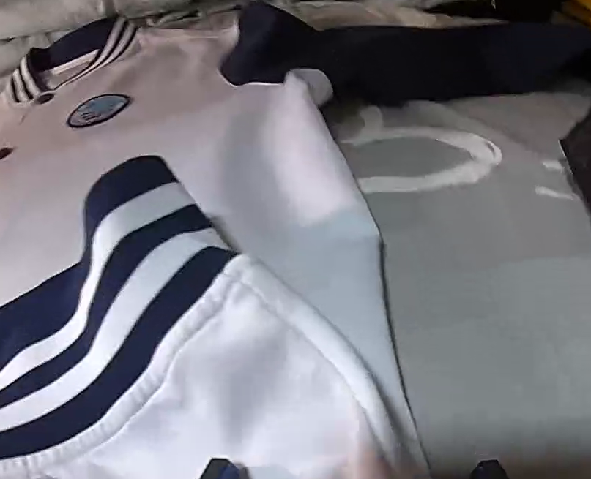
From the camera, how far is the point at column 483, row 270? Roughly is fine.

About 17 centimetres.

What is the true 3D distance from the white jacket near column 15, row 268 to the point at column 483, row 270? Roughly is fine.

About 23 centimetres.

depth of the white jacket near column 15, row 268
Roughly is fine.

About 21 centimetres.

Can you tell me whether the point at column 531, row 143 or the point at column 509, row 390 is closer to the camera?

The point at column 509, row 390.

